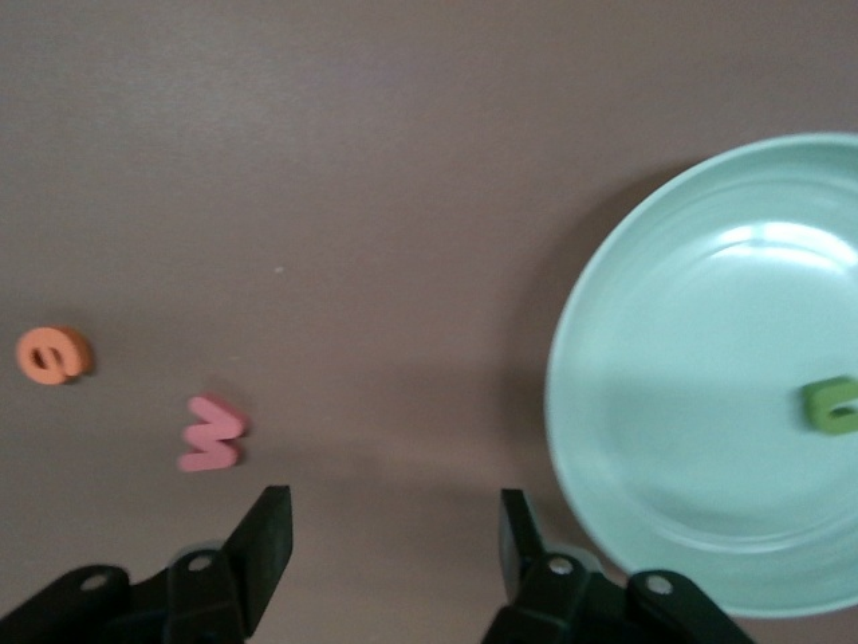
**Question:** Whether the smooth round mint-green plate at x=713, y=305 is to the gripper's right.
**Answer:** Yes

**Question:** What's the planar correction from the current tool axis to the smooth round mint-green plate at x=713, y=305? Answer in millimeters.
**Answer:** Right by 132 millimeters, then up by 61 millimeters

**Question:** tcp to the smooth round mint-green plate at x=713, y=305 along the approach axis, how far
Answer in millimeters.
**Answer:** 63 millimeters

